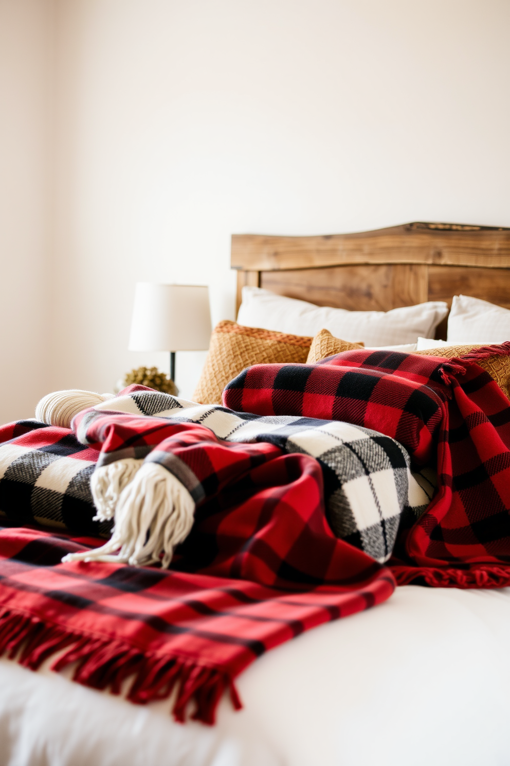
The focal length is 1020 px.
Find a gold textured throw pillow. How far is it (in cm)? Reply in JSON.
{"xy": [243, 354], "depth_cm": 310.4}
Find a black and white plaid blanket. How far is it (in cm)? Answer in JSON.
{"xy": [337, 450], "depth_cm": 194.2}
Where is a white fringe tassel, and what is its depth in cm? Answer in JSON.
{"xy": [146, 521], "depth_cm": 177.5}
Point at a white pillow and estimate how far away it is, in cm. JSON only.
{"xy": [340, 319], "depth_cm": 336.7}
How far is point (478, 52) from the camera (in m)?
3.30
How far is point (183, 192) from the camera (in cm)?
422.4
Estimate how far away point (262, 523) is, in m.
1.82
